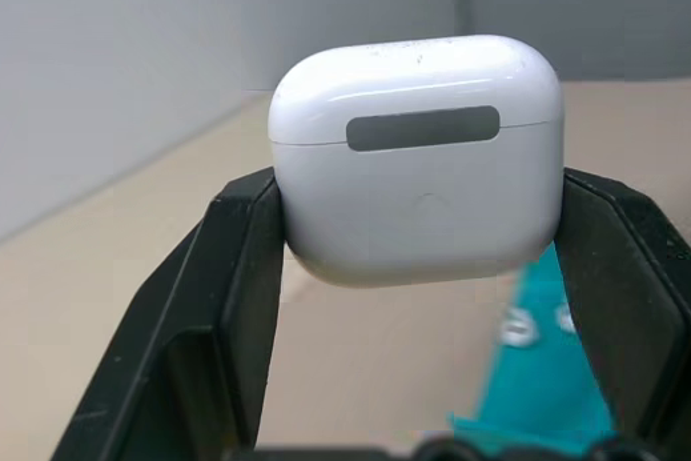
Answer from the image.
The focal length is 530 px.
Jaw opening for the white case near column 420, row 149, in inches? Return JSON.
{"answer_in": 1.9}

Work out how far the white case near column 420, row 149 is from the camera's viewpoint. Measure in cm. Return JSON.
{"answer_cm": 8.4}

